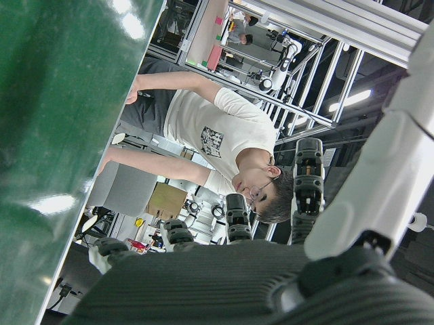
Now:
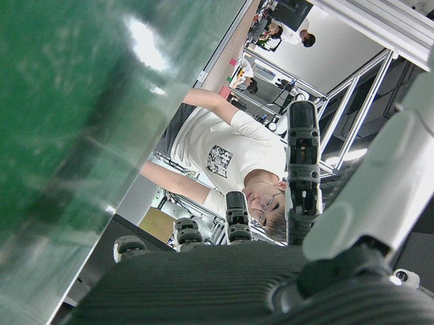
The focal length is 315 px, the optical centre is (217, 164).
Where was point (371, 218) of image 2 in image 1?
moved
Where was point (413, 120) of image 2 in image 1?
moved
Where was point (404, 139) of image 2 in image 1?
moved
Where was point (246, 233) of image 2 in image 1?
on the gripper
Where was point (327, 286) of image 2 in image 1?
on the gripper
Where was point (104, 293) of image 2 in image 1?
on the gripper
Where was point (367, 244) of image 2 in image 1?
on the gripper
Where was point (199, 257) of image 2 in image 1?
on the gripper
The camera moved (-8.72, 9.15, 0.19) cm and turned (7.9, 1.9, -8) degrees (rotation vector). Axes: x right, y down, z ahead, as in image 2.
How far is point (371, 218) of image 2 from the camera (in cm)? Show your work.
Same point in image 1: it moved, so can't triangulate
Estimated depth ≈ 8.2 cm
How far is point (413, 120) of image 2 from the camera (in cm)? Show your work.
Same point in image 1: it moved, so can't triangulate
Estimated depth ≈ 8.5 cm
